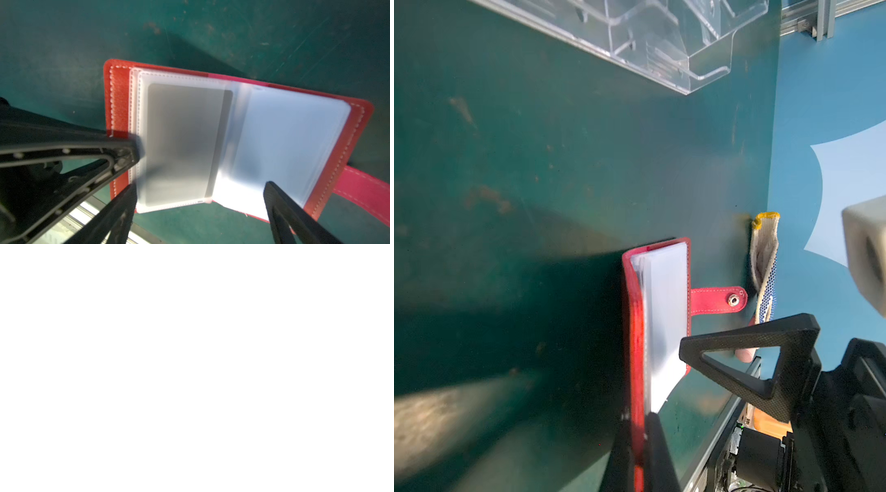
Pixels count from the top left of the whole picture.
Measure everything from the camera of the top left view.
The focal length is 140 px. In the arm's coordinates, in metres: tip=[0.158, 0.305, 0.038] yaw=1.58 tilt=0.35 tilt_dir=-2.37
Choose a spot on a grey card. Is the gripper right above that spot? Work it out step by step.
Grey card: pixel (186, 137)
Where the gripper would land: (198, 186)
Offset right in the picture ≈ -0.008 m
Offset up in the picture ≈ 0.038 m
Picture right, in the arm's axes = (cos(yaw), sin(yaw)) = (cos(1.58), sin(1.58)) = (-0.009, 1.000)
Picture up, in the arm's axes = (-sin(yaw), cos(yaw)) = (-1.000, -0.009)
Move = offset right × picture right + offset up × picture up = -0.008 × (-0.009, 1.000) + 0.038 × (-1.000, -0.009) = (-0.038, -0.008) m
New position = tip + move = (0.158, 0.305) + (-0.038, -0.008) = (0.120, 0.297) m
Length of the move = √((-0.038)² + (-0.008)²) = 0.039 m
Lined up (within 0.02 m)? 0.039 ≥ 0.02, so no
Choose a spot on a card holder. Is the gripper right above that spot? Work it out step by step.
Card holder: pixel (120, 95)
Where the gripper would land: (198, 186)
Offset right in the picture ≈ -0.042 m
Offset up in the picture ≈ 0.064 m
Picture right, in the arm's axes = (cos(yaw), sin(yaw)) = (cos(1.58), sin(1.58)) = (-0.009, 1.000)
Picture up, in the arm's axes = (-sin(yaw), cos(yaw)) = (-1.000, -0.009)
Move = offset right × picture right + offset up × picture up = -0.042 × (-0.009, 1.000) + 0.064 × (-1.000, -0.009) = (-0.064, -0.043) m
New position = tip + move = (0.158, 0.305) + (-0.064, -0.043) = (0.094, 0.262) m
Length of the move = √((-0.064)² + (-0.043)²) = 0.077 m
Lined up (within 0.02 m)? 0.077 ≥ 0.02, so no
